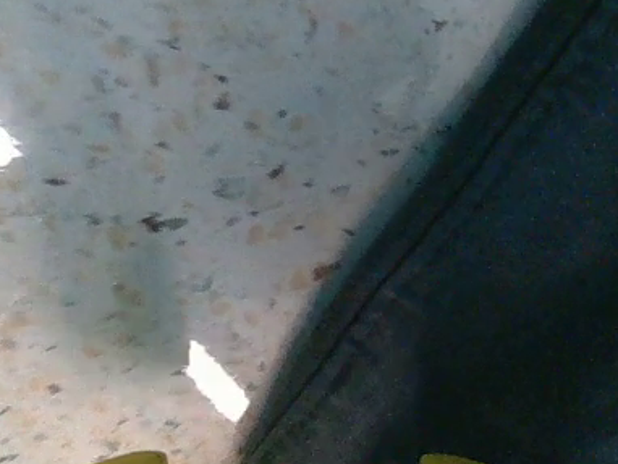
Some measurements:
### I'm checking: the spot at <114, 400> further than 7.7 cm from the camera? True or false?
True.

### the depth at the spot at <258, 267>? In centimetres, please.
9.8 cm.

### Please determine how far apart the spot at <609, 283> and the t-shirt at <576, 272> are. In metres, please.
0.006 m.

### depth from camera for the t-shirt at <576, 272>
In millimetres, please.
100 mm.

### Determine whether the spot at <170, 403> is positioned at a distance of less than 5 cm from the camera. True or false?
False.

